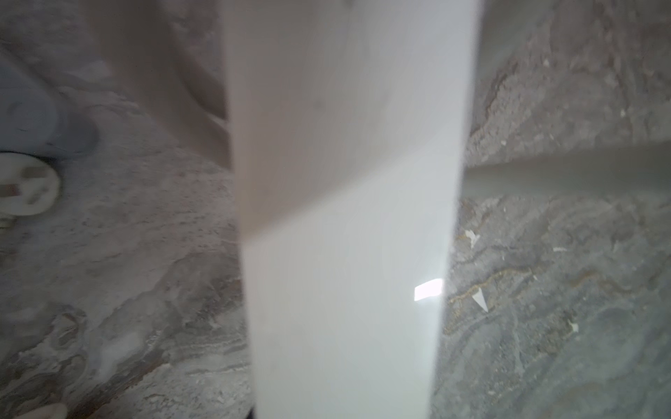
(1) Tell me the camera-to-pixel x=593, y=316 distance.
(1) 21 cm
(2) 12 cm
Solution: 1
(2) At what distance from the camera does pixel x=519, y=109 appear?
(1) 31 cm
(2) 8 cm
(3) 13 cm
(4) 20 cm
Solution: 4
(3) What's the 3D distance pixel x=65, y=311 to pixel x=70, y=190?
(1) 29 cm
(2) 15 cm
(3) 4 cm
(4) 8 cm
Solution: 4
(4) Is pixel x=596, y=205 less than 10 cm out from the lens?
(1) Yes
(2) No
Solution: 2
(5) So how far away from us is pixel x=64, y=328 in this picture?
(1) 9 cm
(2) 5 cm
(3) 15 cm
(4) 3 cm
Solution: 3
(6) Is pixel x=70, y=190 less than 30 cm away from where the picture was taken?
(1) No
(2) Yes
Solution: 2
